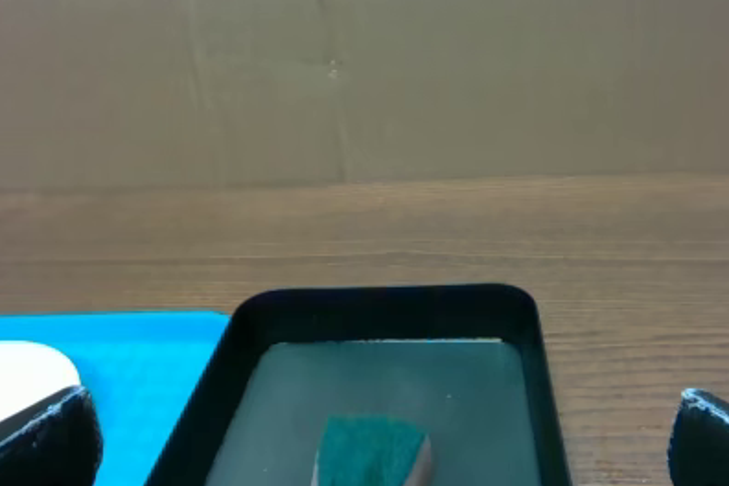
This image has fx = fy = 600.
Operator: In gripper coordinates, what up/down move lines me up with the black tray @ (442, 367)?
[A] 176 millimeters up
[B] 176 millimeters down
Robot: B
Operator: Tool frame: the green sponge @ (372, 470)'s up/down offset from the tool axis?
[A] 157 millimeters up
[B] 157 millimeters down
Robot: B
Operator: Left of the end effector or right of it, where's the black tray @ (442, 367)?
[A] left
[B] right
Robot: B
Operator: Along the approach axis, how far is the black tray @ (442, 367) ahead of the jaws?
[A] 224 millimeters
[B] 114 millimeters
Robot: A
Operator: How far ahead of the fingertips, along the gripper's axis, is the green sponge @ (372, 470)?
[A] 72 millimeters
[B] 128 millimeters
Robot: B
